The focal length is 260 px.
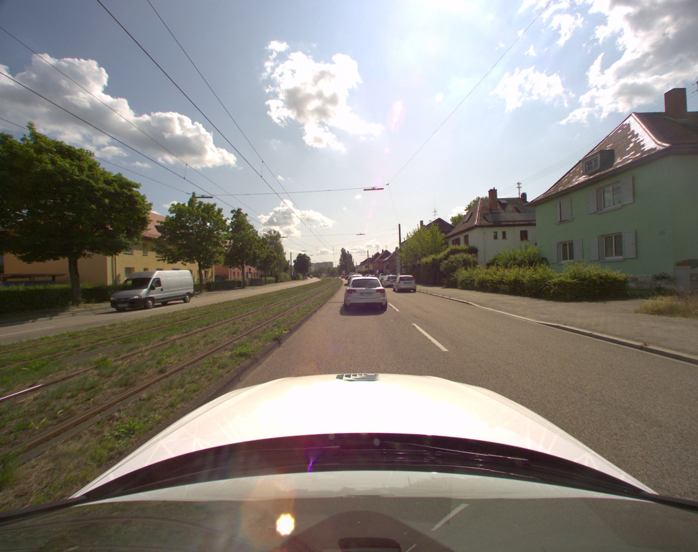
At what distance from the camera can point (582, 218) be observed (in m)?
17.4

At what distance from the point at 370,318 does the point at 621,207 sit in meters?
16.6

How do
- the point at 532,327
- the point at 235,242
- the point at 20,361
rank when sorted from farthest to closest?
1. the point at 235,242
2. the point at 532,327
3. the point at 20,361

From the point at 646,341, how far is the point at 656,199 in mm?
13189

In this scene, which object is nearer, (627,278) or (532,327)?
(532,327)

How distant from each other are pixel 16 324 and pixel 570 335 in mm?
21388

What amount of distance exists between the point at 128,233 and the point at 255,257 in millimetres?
27073

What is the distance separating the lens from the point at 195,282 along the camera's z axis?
68.6 feet

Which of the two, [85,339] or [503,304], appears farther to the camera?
[503,304]

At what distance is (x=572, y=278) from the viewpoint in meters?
12.6

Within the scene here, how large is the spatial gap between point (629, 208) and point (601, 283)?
5783 millimetres

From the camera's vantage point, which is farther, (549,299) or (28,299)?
(28,299)

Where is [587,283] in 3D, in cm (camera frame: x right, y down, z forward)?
(1092, 44, 1222)

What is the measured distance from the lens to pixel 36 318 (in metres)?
13.3

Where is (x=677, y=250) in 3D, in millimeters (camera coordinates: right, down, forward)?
(15616, -1125, 12602)

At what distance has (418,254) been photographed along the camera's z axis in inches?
1706

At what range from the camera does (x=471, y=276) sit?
834 inches

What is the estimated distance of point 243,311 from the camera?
10.5 m

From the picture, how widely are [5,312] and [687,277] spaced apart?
3583cm

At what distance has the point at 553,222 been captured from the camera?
1995 cm

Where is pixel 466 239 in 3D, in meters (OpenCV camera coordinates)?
(15.01, -4.57, 34.90)

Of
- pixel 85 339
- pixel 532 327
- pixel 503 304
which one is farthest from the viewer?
pixel 503 304

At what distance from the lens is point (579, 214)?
17667mm
